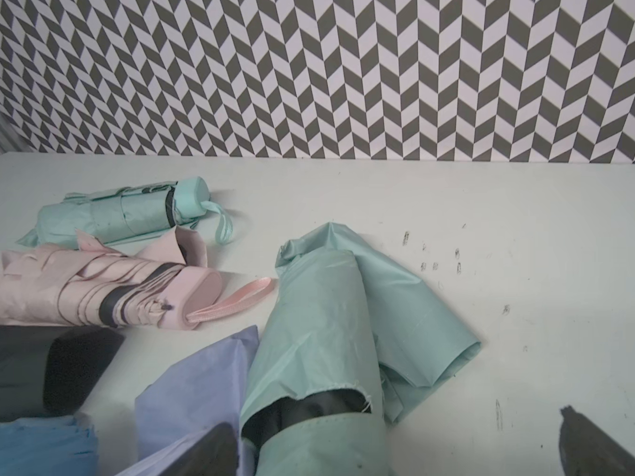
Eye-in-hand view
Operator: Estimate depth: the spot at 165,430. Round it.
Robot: About 19 centimeters.
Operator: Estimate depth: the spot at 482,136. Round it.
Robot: About 40 centimeters.
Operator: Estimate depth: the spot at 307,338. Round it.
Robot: About 17 centimeters.
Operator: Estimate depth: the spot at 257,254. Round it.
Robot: About 33 centimeters.
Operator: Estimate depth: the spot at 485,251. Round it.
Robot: About 27 centimeters.
